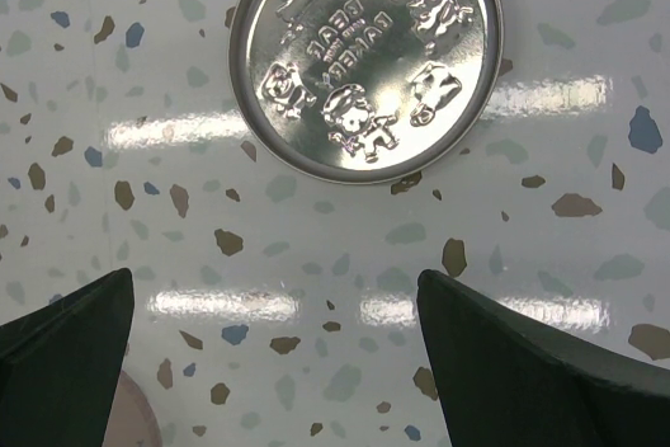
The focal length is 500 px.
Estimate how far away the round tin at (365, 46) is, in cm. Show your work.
Physical size ≈ 13.9 cm
Edges: (230, 46), (500, 46)
Apparent size = 500 - 230 = 270 px
Depth = focal length * physical size / apparent size = 500 * 13.9 / 270 = 25.7 cm
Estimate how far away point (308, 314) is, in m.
0.29
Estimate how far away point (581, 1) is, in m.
0.23
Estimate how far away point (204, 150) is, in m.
0.30
